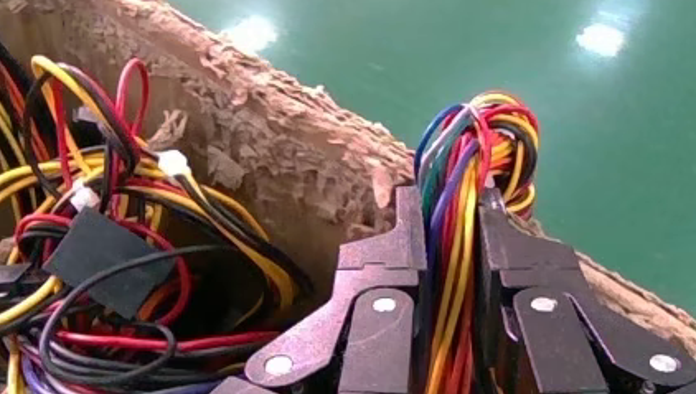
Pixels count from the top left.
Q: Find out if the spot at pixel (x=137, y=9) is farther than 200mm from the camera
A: yes
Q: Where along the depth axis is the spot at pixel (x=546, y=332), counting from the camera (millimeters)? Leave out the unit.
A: 102
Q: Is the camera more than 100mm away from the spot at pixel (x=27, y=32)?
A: yes
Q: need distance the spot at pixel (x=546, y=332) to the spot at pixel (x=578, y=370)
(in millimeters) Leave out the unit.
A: 9
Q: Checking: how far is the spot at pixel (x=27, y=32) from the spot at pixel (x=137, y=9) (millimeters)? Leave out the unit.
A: 52
